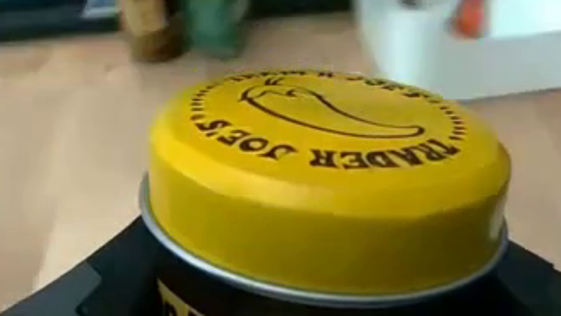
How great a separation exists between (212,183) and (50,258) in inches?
11.81

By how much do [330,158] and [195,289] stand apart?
23 mm

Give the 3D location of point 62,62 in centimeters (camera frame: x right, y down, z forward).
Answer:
(-19.2, -8.4, 46.6)

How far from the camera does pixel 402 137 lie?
0.243 ft

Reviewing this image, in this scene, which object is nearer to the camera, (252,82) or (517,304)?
(517,304)

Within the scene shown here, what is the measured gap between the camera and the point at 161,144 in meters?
0.072

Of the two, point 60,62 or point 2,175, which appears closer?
point 2,175

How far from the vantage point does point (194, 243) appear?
0.067 metres

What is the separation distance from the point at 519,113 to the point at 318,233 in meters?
0.379

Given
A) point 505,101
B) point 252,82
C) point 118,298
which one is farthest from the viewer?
point 505,101

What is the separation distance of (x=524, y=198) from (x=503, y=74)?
9.7 cm

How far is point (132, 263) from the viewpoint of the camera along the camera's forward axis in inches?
2.92

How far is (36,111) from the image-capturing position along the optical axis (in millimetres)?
421

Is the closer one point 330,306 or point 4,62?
point 330,306

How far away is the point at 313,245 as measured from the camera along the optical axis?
62 millimetres

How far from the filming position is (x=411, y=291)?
2.58 inches

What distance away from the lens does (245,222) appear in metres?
0.063

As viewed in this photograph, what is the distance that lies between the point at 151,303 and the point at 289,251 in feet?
0.070

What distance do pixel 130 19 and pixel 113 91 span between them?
0.195 ft

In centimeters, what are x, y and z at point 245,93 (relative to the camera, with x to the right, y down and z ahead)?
(-0.6, -1.0, 8.6)

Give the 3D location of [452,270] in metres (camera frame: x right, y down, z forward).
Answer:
(0.020, 0.013, 0.067)

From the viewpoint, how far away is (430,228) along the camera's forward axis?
63mm

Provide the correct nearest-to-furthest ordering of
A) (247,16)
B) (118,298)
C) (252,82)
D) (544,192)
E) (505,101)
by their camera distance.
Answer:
(118,298), (252,82), (544,192), (505,101), (247,16)
